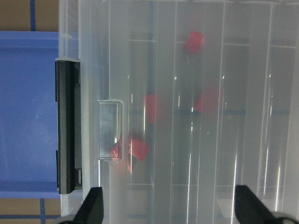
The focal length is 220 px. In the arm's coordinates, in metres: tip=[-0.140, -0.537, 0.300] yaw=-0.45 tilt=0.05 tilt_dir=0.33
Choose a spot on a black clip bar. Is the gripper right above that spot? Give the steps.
Black clip bar: at (67, 126)
Spot straight below the gripper: (152, 129)
Error right in the picture ~ -0.115 m
Error up in the picture ~ 0.032 m
Picture right, in the arm's axes = (cos(yaw), sin(yaw)) = (cos(-0.45), sin(-0.45)) = (0.900, -0.435)
Picture up, in the arm's axes = (-sin(yaw), cos(yaw)) = (0.435, 0.900)
Move = error right * picture right + error up * picture up = -0.115 * (0.900, -0.435) + 0.032 * (0.435, 0.900) = (-0.090, 0.079) m
New position = tip + move = (-0.140, -0.537) + (-0.090, 0.079) = (-0.230, -0.458) m
Length of the move = sqrt((-0.090)**2 + 0.079**2) = 0.120 m
Lined up (within 0.02 m)? 0.120 >= 0.02, so no
